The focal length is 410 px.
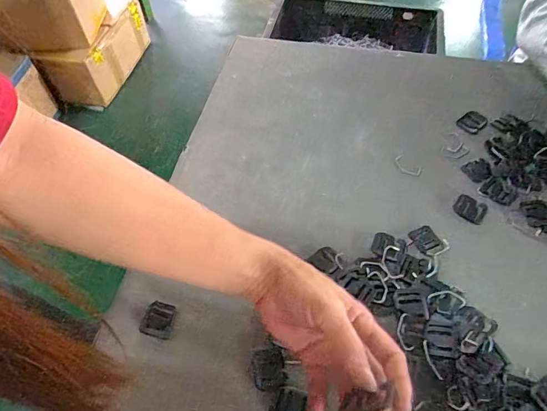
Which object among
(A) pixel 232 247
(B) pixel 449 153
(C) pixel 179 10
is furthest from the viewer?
(C) pixel 179 10

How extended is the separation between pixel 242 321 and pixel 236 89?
373 millimetres

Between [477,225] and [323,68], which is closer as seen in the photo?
[477,225]

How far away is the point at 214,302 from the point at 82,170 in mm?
204

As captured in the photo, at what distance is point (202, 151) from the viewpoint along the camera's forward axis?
0.559m

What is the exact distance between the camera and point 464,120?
56.8 centimetres

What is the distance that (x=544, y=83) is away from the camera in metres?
0.551

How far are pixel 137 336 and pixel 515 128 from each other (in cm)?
53.3

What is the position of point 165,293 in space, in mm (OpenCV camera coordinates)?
(-115, 93, 438)

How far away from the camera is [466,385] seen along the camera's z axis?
36.9cm

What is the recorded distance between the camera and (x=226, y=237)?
12.30 inches

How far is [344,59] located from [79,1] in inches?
43.27

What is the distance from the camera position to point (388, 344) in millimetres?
294

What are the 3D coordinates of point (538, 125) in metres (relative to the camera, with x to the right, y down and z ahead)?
(0.350, -0.106, 0.546)

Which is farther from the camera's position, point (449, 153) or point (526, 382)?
point (449, 153)

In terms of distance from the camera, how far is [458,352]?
0.383m

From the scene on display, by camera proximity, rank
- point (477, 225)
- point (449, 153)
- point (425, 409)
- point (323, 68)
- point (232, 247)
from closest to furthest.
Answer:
point (232, 247)
point (425, 409)
point (477, 225)
point (449, 153)
point (323, 68)

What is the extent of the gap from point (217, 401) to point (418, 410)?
181mm

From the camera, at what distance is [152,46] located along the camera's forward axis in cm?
177.4

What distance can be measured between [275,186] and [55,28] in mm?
1200

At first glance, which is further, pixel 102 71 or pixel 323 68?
pixel 102 71

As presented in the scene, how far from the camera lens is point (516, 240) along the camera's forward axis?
464 mm

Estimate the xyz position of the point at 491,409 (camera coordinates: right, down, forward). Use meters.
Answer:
(0.188, 0.176, 0.357)
